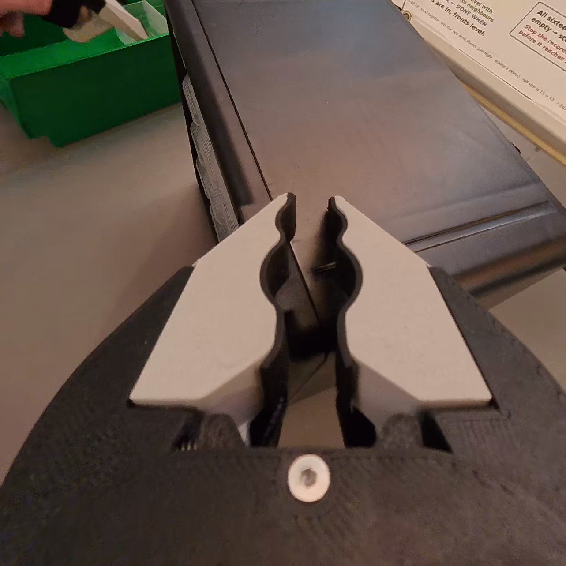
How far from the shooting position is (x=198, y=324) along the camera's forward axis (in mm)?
81

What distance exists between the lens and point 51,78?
1.101ft

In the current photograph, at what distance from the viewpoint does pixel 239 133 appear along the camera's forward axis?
167 millimetres

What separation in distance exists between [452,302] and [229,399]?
53mm

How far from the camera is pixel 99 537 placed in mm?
51

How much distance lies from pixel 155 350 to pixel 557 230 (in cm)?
18.3

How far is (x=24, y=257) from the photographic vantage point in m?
0.36

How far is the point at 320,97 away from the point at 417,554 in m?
0.19

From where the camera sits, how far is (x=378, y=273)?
91 millimetres

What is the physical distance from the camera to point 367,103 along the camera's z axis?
0.18 metres

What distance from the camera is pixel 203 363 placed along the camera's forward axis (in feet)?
0.24

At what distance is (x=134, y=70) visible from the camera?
14.81 inches

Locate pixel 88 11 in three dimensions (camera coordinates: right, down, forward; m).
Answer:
(-0.185, -0.262, 0.323)

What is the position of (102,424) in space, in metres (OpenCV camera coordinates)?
(-0.029, 0.023, 0.066)

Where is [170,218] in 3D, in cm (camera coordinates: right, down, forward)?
(-11.9, -7.4, 39.2)

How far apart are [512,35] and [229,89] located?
10.54 inches
